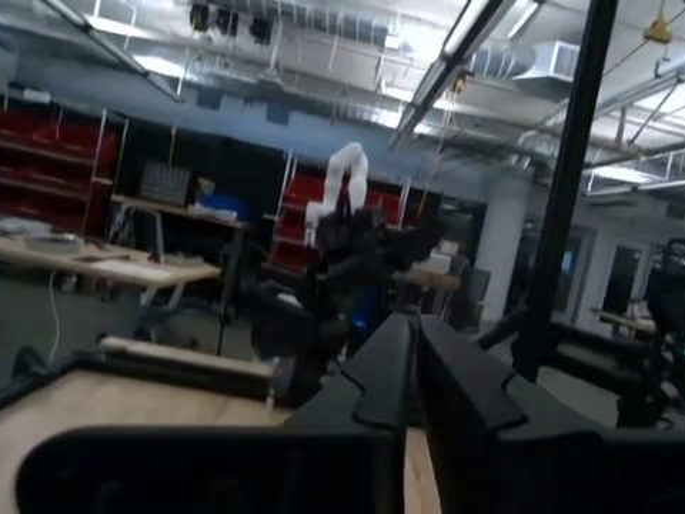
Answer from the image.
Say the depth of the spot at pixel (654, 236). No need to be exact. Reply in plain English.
It's roughly 477 cm from the lens.

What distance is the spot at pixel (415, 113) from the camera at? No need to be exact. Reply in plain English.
Depth: 439 cm.

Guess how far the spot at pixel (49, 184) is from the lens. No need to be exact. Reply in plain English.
The spot at pixel (49, 184) sits about 400 cm away.

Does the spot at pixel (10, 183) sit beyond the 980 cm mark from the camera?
no

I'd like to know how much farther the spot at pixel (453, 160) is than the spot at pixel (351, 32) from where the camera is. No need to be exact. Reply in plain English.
By about 114 cm.

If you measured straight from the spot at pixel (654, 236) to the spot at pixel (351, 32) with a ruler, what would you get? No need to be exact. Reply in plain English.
approx 383 cm

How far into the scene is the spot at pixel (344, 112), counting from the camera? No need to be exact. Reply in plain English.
Somewhere near 467 cm.

